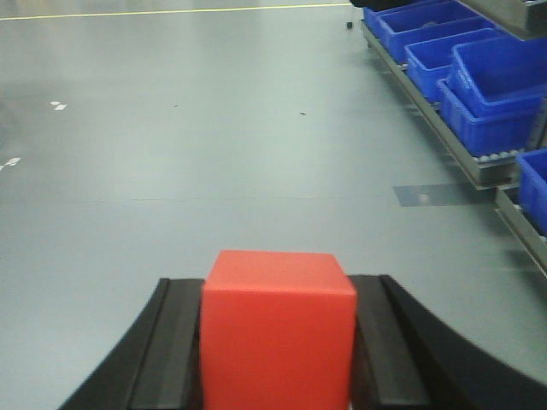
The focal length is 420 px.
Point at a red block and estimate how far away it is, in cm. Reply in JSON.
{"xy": [278, 311], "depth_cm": 9.0}
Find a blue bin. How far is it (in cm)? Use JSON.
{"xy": [492, 134], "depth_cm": 138.8}
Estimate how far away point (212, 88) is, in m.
2.698
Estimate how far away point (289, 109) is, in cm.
240.4
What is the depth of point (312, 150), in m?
2.038
